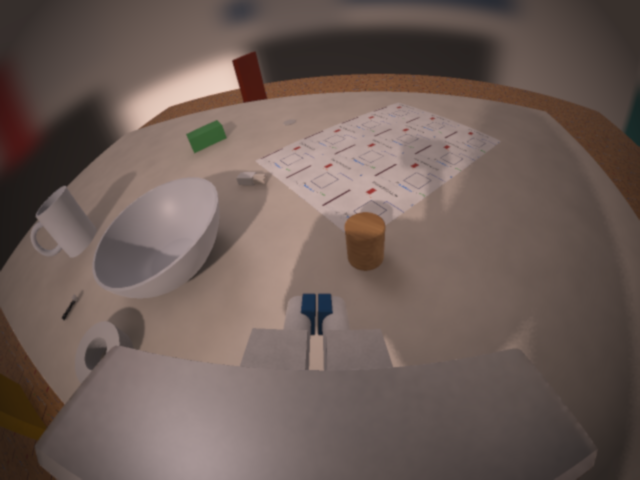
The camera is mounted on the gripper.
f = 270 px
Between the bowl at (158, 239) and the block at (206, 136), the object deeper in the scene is the block.
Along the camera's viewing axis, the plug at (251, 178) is 29.9 cm out.
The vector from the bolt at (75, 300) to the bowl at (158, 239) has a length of 13.7 cm.
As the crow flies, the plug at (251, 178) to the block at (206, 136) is 19.2 cm.
